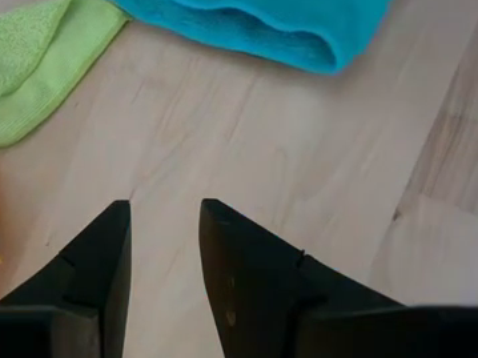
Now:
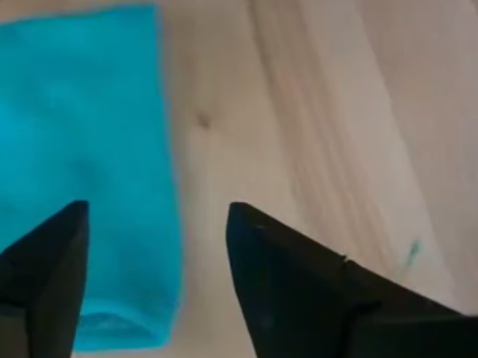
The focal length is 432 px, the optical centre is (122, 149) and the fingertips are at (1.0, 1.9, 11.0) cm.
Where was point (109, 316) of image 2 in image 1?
[316, 37]
